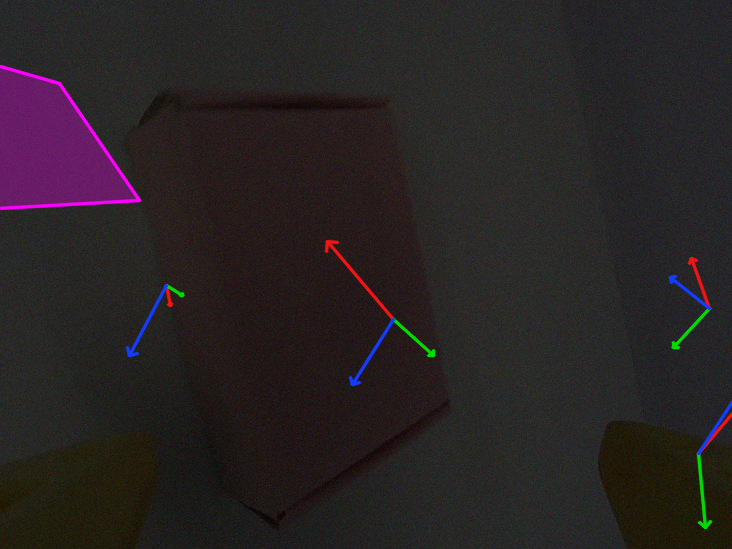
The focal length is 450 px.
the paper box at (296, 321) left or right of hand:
Left
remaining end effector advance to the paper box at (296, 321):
2.6 in
